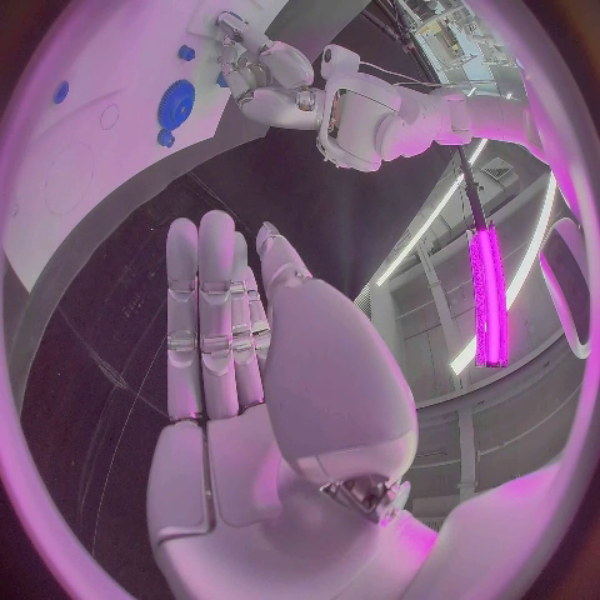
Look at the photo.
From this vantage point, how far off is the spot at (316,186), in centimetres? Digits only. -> 95.3
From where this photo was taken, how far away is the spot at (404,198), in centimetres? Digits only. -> 101.9
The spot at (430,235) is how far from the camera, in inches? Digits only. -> 92.6
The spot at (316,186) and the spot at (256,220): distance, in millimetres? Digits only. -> 410
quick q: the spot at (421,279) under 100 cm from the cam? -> No
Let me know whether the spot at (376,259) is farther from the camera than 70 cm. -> Yes
